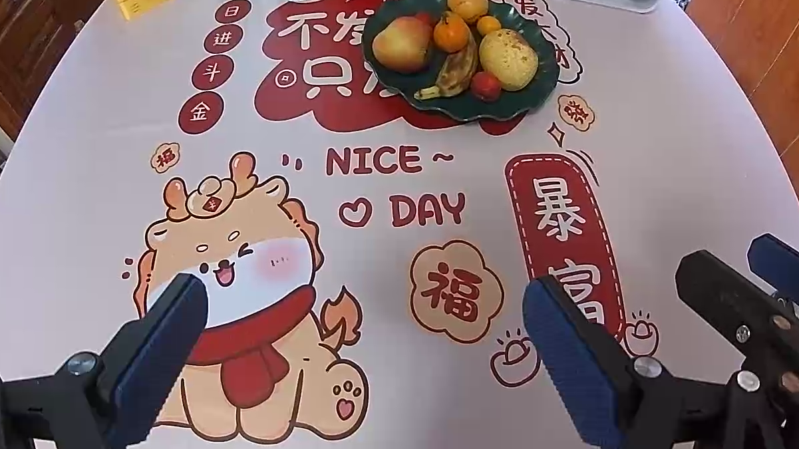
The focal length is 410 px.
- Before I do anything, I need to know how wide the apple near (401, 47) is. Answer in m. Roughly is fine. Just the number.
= 0.06
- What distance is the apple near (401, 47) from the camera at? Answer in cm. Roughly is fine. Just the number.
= 41
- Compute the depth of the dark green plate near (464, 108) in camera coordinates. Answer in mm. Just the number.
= 415
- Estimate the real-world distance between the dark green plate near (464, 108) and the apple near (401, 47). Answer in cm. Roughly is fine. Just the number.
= 9
